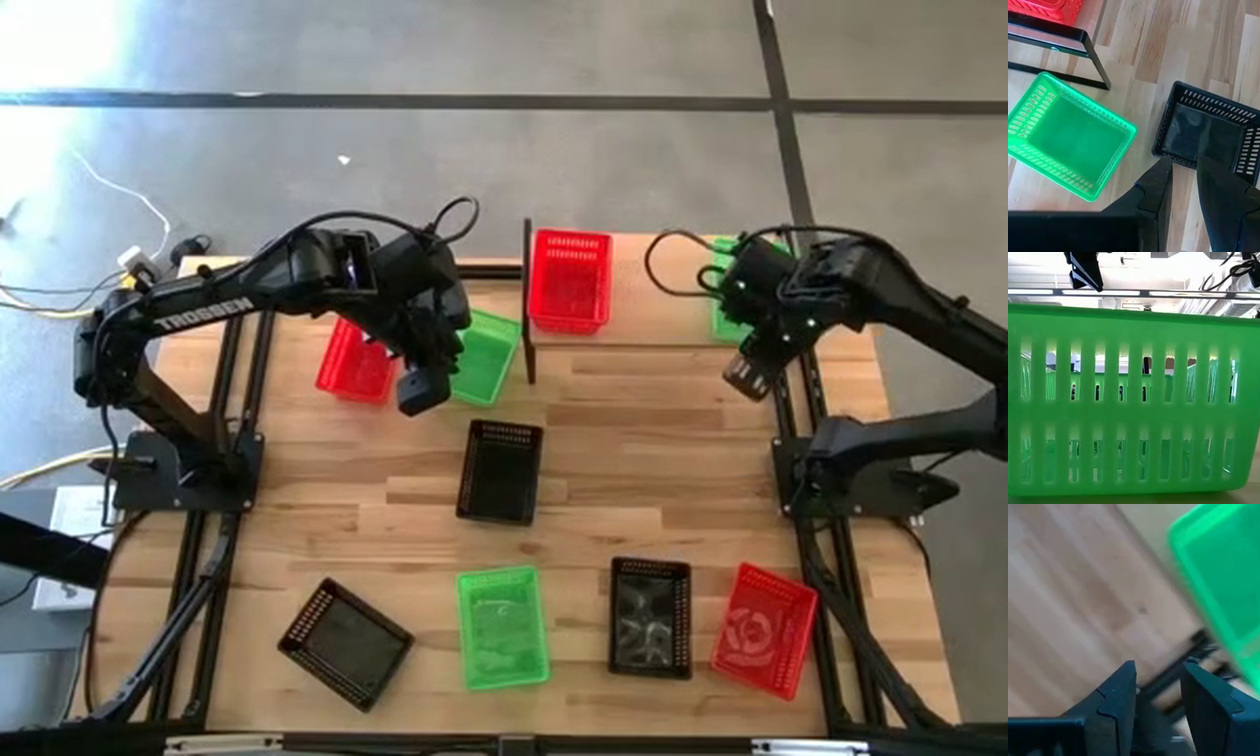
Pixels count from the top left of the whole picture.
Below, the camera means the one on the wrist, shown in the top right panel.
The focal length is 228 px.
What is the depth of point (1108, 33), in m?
0.379
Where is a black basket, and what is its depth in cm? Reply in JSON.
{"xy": [1211, 136], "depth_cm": 37.7}
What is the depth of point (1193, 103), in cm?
36.6
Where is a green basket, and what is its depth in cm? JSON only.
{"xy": [1065, 136], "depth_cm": 34.6}
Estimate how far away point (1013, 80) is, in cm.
34.8
